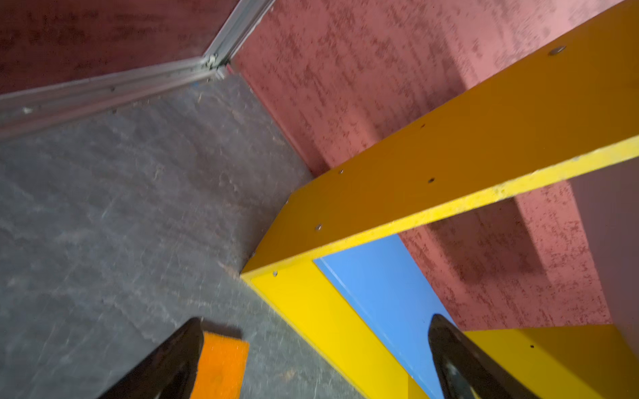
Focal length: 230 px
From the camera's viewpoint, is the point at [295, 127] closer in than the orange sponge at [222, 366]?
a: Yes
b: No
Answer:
b
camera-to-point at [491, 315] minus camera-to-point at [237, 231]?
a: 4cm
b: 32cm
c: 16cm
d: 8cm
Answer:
b
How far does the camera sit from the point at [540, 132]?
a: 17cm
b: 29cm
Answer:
a
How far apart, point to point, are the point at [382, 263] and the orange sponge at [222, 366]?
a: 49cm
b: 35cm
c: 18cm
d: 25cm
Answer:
d
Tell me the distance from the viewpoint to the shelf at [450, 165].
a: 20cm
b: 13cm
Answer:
a
